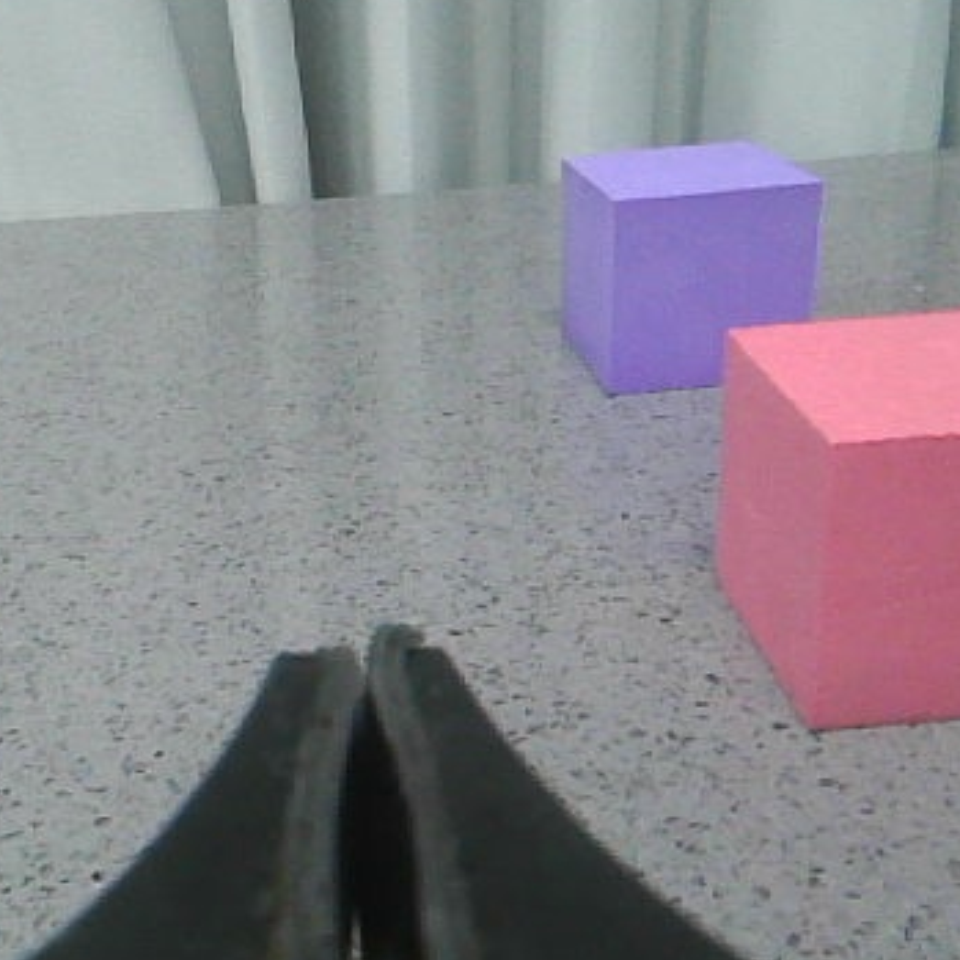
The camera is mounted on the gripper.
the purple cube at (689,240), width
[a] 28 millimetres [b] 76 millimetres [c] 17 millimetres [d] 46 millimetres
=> b
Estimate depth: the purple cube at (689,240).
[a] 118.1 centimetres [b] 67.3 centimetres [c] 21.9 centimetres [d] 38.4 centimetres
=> d
